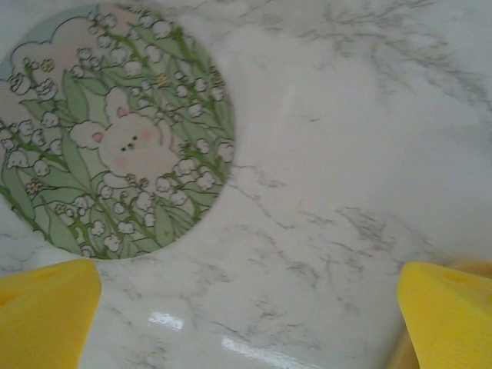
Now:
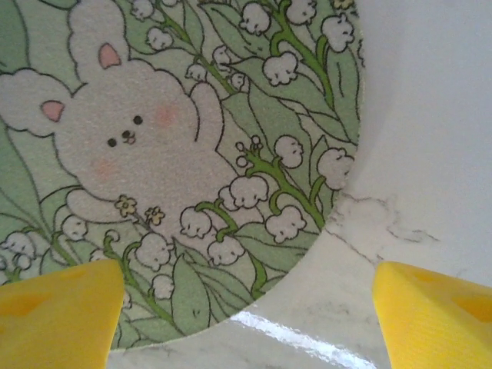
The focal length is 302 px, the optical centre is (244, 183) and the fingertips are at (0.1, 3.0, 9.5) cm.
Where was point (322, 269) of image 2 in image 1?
[229, 205]
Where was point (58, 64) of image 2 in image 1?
[100, 117]
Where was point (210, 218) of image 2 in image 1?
[170, 181]
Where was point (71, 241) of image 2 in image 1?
[104, 199]
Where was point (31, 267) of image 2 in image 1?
[85, 214]
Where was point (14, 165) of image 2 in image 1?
[80, 163]
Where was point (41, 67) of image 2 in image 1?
[93, 119]
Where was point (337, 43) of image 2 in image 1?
[217, 97]
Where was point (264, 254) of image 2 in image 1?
[198, 198]
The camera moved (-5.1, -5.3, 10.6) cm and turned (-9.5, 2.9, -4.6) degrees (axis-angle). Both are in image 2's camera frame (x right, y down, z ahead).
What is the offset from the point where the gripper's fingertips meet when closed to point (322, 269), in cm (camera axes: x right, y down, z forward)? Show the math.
Same point in image 1: (229, 205)
Lens distortion: small
With the camera's turn undone = (229, 205) rotated by (9.5, -2.9, 4.6) degrees = (214, 153)
Disparity in y = 153 - 269 = -116 px
Pixels from centre = 153 - 183 = -30 px
Depth = (focal length * move down - pixels from centre * move ahead) / disparity = (302 * (-5.3) - (-30) * 10.6) / (-116) = (-1600.6 - (-318)) / (-116) = -1282.6 / (-116) = 11.1 cm
Right of the camera = (x - centre x) * depth / focal length = (322 - 244) * 11.1 / 302 = 2.9 cm
Down from the camera = (y - centre y) * depth / focal length = (269 - 183) * 11.1 / 302 = 3.2 cm
Offset = (right, down, depth) - fingertips = (2.9, 3.2, 11.1) - (0.1, 3.0, 9.5) = (2.8, 0.2, 1.6) cm
Would the fingertips close on that exact spot? maybe
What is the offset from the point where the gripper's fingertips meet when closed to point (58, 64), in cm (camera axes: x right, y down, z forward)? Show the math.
Same point in image 1: (100, 117)
Lens distortion: small
With the camera's turn undone = (100, 117) rotated by (9.5, -2.9, 4.6) degrees = (80, 46)
Disparity in x = 80 - 58 = 22 px
Pixels from centre = 80 - 244 = -164 px
Depth = (focal length * move right - pixels from centre * move ahead) / disparity = (302 * (-5.1) - (-164) * 10.6) / 22 = (-1540.2 - (-1738.4)) / 22 = 198.2 / 22 = 9.0 cm
Right of the camera = (x - centre x) * depth / focal length = (58 - 244) * 9.0 / 302 = -5.5 cm
Down from the camera = (y - centre y) * depth / focal length = (64 - 183) * 9.0 / 302 = -3.5 cm
Offset = (right, down, depth) - fingertips = (-5.5, -3.5, 9.0) - (0.1, 3.0, 9.5) = (-5.6, -6.5, -0.5) cm
Would the fingertips close on that exact spot? no
